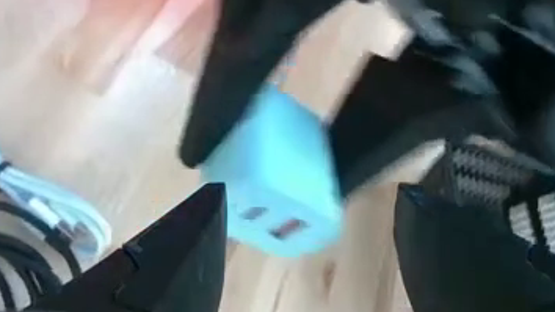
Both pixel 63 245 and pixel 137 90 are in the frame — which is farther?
pixel 137 90

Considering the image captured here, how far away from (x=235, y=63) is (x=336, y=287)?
209 millimetres

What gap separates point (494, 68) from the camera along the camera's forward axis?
0.17 m

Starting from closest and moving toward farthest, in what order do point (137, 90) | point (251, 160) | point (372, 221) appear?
point (251, 160), point (137, 90), point (372, 221)

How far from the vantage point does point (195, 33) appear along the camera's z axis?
1.169 feet

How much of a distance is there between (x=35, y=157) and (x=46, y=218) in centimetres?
4.5

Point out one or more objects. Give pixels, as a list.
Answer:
- white cable (10,171)

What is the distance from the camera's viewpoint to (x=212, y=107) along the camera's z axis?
154 mm

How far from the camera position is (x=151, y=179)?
296 millimetres

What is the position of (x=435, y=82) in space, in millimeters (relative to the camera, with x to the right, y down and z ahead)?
(55, -26, 179)

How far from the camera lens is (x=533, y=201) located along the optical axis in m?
0.39

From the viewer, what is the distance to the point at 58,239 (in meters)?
0.24

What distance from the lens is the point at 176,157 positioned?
1.014 feet

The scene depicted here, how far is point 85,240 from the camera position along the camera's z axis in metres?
0.26

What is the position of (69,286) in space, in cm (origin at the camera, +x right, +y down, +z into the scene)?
(-2.6, 1.6, 6.5)

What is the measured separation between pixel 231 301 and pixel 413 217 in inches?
8.28

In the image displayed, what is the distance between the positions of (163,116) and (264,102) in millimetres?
164
